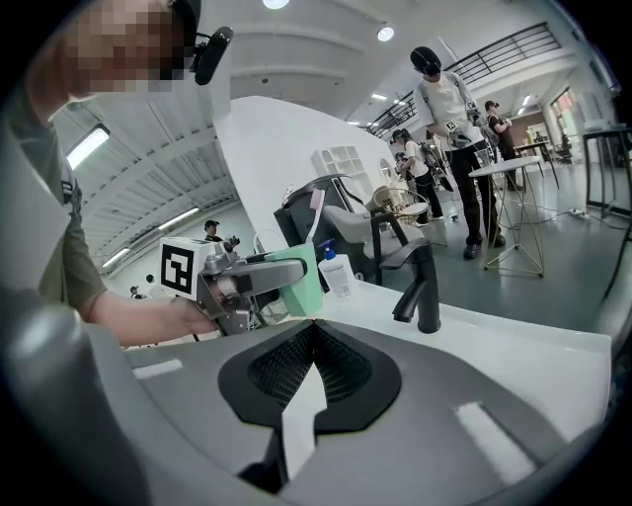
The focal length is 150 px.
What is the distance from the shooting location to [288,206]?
1495 mm

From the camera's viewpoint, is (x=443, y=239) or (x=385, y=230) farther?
(x=443, y=239)

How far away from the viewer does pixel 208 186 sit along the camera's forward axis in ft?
9.50

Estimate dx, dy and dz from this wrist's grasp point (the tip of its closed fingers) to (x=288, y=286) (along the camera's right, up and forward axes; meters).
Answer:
(-0.027, 0.006, 0.075)

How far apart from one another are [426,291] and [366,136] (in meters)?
4.41

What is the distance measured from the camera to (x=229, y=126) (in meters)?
1.29

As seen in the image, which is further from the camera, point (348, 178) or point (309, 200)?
point (348, 178)

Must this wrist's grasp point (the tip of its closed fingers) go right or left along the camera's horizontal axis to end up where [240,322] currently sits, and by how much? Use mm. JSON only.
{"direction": "left", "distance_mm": 95}

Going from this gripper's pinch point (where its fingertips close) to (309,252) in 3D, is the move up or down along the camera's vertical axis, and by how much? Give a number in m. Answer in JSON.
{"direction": "up", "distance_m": 0.047}

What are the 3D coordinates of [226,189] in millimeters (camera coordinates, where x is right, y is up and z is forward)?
(-2383, 1564, 3486)

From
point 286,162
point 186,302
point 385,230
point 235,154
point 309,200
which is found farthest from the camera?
point 286,162

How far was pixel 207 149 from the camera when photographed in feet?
6.33

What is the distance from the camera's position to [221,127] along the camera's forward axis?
126.3 cm

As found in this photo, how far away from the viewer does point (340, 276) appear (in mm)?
427

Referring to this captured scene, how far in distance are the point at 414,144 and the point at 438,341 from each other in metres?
2.48

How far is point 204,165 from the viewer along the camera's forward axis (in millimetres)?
2254

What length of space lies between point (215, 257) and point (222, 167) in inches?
139.52

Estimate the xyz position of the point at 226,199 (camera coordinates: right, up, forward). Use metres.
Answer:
(-2.609, 1.425, 3.867)

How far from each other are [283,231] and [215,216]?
3293 millimetres

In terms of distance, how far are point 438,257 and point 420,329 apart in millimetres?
1317

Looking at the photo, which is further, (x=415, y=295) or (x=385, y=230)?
(x=385, y=230)

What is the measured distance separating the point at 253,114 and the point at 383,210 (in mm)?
2918

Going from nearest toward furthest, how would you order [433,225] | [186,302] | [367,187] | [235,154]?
1. [186,302]
2. [235,154]
3. [433,225]
4. [367,187]

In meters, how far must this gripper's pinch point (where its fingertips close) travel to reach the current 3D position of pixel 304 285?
0.08

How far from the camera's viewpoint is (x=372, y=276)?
1356mm

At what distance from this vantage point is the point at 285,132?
236.2 centimetres

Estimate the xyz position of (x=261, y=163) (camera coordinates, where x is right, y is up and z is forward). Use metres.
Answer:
(-0.900, 1.380, 2.177)
